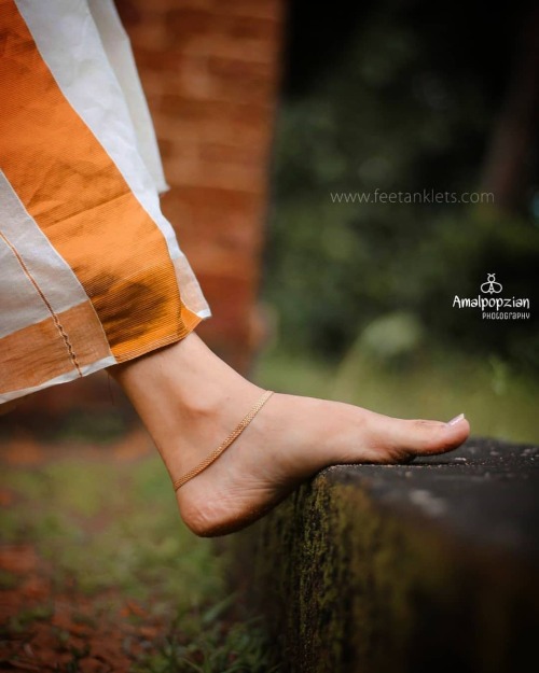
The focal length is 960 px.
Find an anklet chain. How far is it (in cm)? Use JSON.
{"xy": [225, 442], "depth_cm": 72.5}
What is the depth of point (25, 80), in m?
0.742
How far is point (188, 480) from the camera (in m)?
0.734
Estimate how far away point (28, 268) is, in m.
0.716
